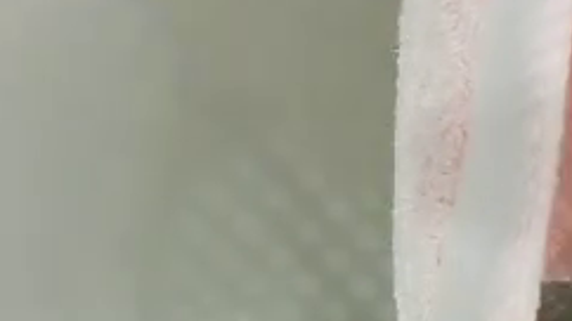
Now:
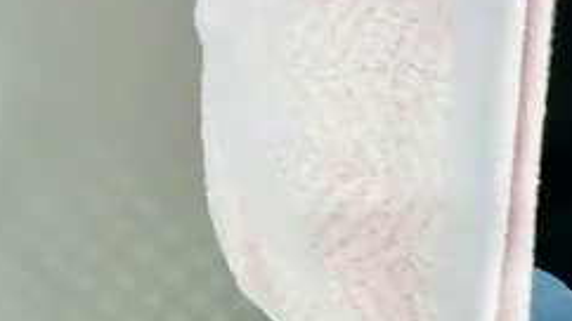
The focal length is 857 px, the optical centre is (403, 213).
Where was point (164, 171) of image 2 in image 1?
[352, 158]
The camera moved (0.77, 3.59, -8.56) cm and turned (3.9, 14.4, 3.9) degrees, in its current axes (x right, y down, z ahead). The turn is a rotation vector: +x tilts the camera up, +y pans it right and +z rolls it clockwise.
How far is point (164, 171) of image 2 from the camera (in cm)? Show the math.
Same point in image 1: (352, 158)
Lens distortion: too large to triangulate
Depth ~ 55.7 cm
